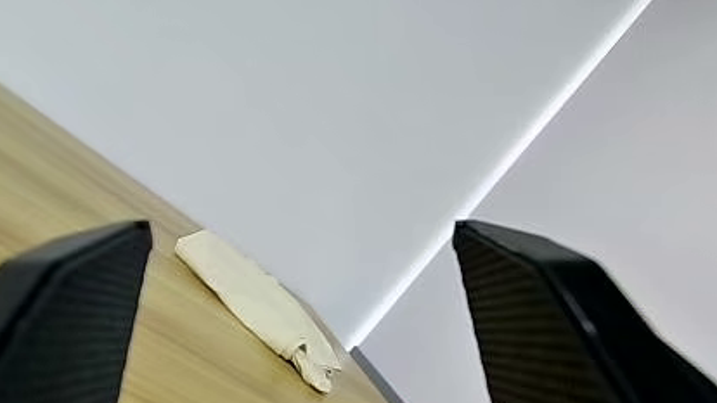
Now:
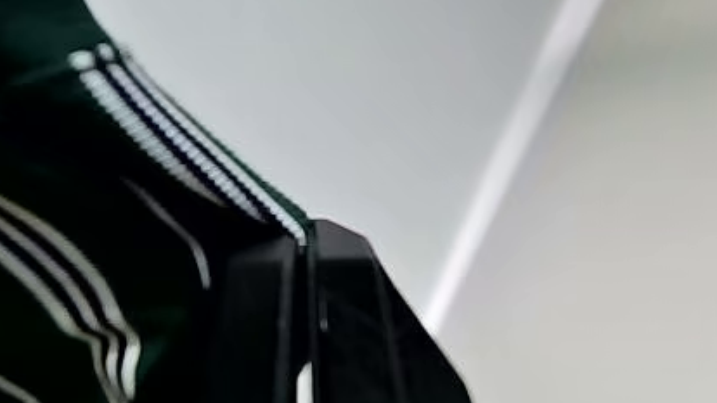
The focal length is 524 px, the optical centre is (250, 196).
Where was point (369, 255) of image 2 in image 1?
on the gripper
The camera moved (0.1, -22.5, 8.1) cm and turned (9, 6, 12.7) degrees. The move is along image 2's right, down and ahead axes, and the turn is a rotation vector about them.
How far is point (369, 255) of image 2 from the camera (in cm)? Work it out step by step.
In image 1: it moves with the camera, so can't triangulate
Depth ≈ 7.8 cm
